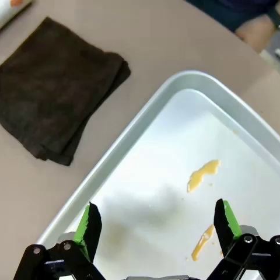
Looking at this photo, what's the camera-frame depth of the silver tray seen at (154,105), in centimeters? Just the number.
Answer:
24.7
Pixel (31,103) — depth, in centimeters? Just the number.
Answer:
23.9
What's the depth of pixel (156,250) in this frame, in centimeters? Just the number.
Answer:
23.3
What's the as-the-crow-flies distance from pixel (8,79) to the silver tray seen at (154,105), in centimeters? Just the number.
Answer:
20.1
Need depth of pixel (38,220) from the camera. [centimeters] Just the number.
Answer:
22.9
